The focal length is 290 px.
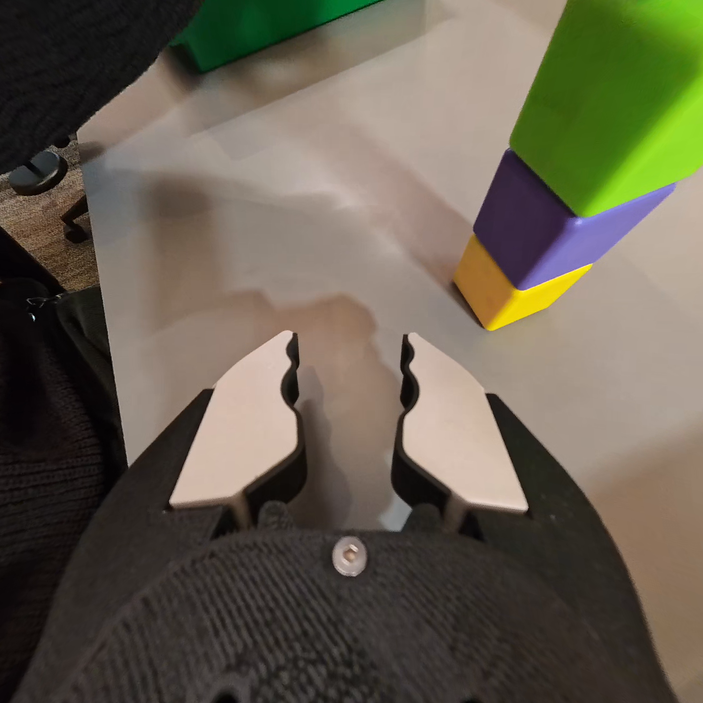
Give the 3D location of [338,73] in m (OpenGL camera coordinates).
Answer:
(-0.012, 0.258, -0.274)

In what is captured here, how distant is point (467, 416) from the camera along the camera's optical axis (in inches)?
3.32

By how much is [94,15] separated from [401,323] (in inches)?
8.74

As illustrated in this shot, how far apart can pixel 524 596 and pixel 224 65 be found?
432 mm

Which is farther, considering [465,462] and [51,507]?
[51,507]

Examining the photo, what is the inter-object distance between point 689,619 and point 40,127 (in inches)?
16.17

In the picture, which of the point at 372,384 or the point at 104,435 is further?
the point at 104,435

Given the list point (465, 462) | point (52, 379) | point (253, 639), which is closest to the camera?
point (253, 639)

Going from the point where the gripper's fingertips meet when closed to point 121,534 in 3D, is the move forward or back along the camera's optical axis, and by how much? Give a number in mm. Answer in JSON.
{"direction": "back", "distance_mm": 89}

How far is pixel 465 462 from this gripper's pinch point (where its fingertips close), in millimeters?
86

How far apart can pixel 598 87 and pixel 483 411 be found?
0.284ft

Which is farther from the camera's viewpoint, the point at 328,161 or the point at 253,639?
the point at 328,161

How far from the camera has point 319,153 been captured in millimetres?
237

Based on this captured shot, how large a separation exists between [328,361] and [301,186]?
145 millimetres

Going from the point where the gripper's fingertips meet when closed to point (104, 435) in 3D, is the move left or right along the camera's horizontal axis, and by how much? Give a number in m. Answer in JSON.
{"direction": "left", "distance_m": 0.176}

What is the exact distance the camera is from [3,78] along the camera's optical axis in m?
0.155

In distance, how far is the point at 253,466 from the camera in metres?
0.069

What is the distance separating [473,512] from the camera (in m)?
0.062

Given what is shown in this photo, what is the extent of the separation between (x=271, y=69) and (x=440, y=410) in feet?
1.200

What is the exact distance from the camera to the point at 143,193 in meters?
0.234

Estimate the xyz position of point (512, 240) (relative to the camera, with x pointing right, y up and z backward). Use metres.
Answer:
(0.067, 0.046, -0.122)

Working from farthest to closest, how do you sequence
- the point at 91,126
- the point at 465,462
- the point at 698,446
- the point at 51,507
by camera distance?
the point at 91,126
the point at 51,507
the point at 698,446
the point at 465,462

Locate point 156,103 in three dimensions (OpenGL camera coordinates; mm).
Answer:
(-183, 232, -277)

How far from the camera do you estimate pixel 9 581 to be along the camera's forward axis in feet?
0.480

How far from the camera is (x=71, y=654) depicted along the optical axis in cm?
4.3

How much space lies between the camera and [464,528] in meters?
0.065

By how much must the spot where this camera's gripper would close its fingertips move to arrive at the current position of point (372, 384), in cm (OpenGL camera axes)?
(1.2, -2.5, -2.0)
